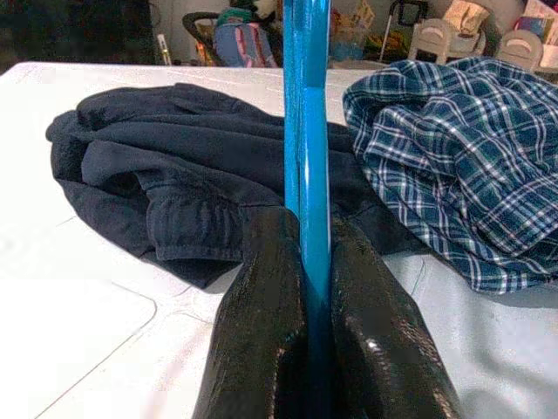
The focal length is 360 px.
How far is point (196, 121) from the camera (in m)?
0.265
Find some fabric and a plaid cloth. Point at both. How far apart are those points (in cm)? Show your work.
Fabric: at (167, 169), depth ≈ 21.4 cm
Plaid cloth: at (456, 140), depth ≈ 21.2 cm
Difference across the image ≈ 17.5 cm
Depth difference = 21.4 − 21.2 = 0.2 cm
Total distance = √(difference across the image² + depth difference²) = √(17.5² + 0.2²) = 17.5 cm
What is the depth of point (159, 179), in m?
0.215
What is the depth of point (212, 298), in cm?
20.2
